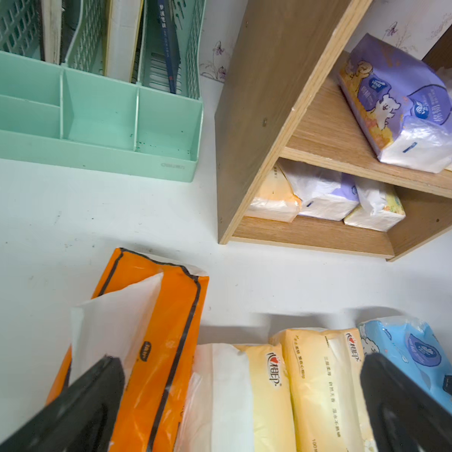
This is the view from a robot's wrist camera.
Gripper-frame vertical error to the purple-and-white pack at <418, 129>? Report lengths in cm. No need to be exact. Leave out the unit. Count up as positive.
5

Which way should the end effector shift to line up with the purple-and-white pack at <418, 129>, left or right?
right

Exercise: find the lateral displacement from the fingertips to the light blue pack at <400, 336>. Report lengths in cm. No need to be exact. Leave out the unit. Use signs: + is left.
-20

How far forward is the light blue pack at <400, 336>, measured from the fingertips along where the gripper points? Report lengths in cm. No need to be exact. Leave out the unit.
17

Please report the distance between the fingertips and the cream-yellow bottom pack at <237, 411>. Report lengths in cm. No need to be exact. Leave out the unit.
15

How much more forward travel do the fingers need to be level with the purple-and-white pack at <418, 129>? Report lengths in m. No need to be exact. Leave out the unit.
0.19

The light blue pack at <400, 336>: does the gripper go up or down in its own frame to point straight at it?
down

